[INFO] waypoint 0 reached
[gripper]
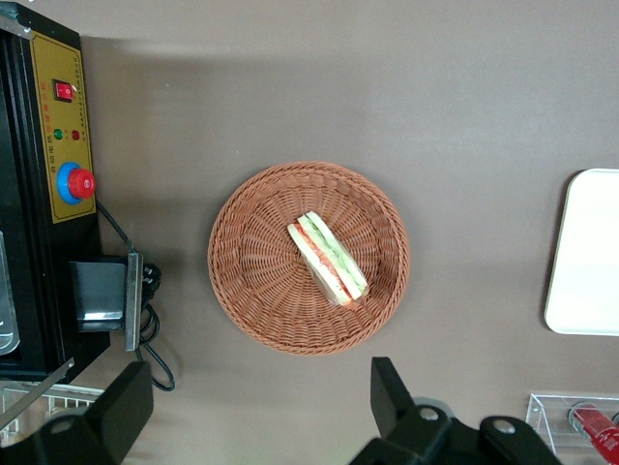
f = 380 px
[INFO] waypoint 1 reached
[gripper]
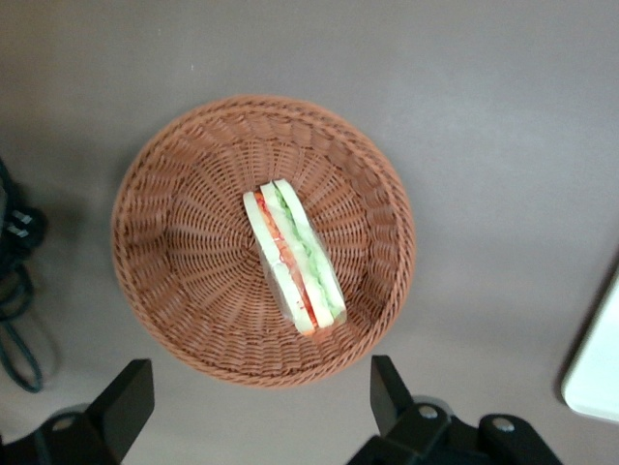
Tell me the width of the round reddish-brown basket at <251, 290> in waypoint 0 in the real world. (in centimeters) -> 29.2
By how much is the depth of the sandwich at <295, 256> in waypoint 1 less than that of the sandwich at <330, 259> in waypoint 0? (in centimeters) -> 18.0
